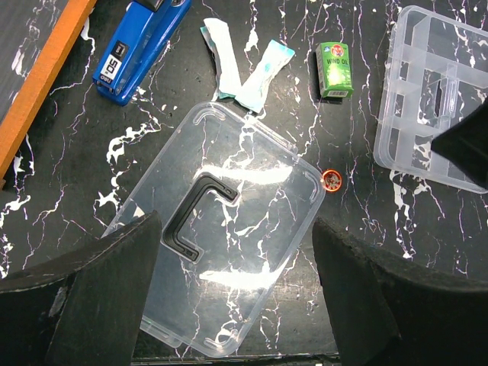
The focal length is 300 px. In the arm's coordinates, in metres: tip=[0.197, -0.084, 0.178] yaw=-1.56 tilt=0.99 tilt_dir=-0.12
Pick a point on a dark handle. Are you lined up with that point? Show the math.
Dark handle: pixel (207, 182)
Where the gripper would land, going straight down: (206, 220)
Gap right in the image ~ -0.002 m
Gap up in the image ~ 0.038 m
Image right, in the arm's axes = (cos(yaw), sin(yaw)) = (cos(-1.56), sin(-1.56)) = (0.011, -1.000)
Image up, in the arm's axes = (-sin(yaw), cos(yaw)) = (1.000, 0.011)
Move = gap right * image right + gap up * image up = -0.002 * (0.011, -1.000) + 0.038 * (1.000, 0.011) = (0.038, 0.002) m
Goal = tip + move = (0.197, -0.084) + (0.038, 0.002) = (0.235, -0.082) m
Distance to move = sqrt(0.038**2 + 0.002**2) = 0.038 m
Lined up (within 0.02 m)? 0.038 >= 0.02, so no
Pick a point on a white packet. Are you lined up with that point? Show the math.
White packet: pixel (252, 95)
Where the gripper would land, going straight down: (206, 220)
Gap right in the image ~ 0.046 m
Gap up in the image ~ 0.136 m
Image right, in the arm's axes = (cos(yaw), sin(yaw)) = (cos(-1.56), sin(-1.56)) = (0.011, -1.000)
Image up, in the arm's axes = (-sin(yaw), cos(yaw)) = (1.000, 0.011)
Move = gap right * image right + gap up * image up = 0.046 * (0.011, -1.000) + 0.136 * (1.000, 0.011) = (0.137, -0.045) m
Goal = tip + move = (0.197, -0.084) + (0.137, -0.045) = (0.334, -0.129) m
Distance to move = sqrt(0.137**2 + (-0.045)**2) = 0.144 m
Lined up (within 0.02 m)? 0.144 >= 0.02, so no
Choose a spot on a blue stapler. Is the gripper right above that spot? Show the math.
Blue stapler: pixel (149, 22)
Where the gripper would land, going straight down: (206, 220)
Gap right in the image ~ -0.060 m
Gap up in the image ~ 0.183 m
Image right, in the arm's axes = (cos(yaw), sin(yaw)) = (cos(-1.56), sin(-1.56)) = (0.011, -1.000)
Image up, in the arm's axes = (-sin(yaw), cos(yaw)) = (1.000, 0.011)
Move = gap right * image right + gap up * image up = -0.060 * (0.011, -1.000) + 0.183 * (1.000, 0.011) = (0.182, 0.062) m
Goal = tip + move = (0.197, -0.084) + (0.182, 0.062) = (0.379, -0.022) m
Distance to move = sqrt(0.182**2 + 0.062**2) = 0.192 m
Lined up (within 0.02 m)? 0.192 >= 0.02, so no
